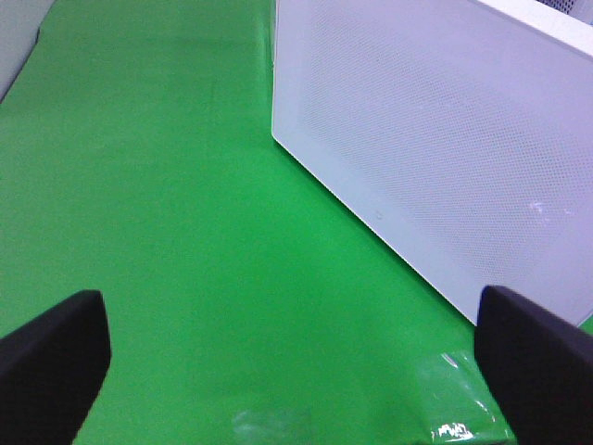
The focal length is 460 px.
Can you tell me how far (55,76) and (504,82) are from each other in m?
0.564

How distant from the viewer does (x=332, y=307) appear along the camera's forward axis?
399mm

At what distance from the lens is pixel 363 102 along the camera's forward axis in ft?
1.247

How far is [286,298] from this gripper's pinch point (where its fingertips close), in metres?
0.287

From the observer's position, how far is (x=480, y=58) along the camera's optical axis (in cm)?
27.9

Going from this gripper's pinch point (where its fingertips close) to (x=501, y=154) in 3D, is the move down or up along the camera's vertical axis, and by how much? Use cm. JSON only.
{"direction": "up", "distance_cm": 6.2}

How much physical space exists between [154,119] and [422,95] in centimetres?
35.3

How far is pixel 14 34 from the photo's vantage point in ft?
2.026

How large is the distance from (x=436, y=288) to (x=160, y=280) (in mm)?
246

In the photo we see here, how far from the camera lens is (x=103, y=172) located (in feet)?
1.629

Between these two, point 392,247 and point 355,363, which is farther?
point 392,247

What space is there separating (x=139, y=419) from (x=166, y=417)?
0.019 m

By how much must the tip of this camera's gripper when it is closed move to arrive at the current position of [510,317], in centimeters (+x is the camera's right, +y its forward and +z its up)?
(4.9, -1.5, 0.5)

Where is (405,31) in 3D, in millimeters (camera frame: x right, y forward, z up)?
(76, 316, 117)

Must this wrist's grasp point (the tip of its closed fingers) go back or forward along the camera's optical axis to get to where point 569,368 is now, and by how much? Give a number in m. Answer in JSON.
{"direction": "back", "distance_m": 0.035}

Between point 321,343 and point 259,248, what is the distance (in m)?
0.109

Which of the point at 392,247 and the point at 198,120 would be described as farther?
the point at 198,120

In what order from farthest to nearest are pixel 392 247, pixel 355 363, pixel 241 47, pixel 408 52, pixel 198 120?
1. pixel 241 47
2. pixel 198 120
3. pixel 392 247
4. pixel 355 363
5. pixel 408 52

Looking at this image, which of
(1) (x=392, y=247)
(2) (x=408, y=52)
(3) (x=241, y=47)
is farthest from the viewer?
(3) (x=241, y=47)

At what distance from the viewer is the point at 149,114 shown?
0.567 m

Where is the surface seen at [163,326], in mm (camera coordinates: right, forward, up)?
(-109, 381, -103)

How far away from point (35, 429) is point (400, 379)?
0.316 meters

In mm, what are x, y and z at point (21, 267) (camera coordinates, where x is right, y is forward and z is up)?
(-244, 413, -58)

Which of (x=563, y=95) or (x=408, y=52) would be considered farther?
(x=408, y=52)

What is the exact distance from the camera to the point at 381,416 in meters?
0.341

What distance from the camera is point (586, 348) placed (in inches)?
3.43

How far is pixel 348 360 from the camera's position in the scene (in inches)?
14.48
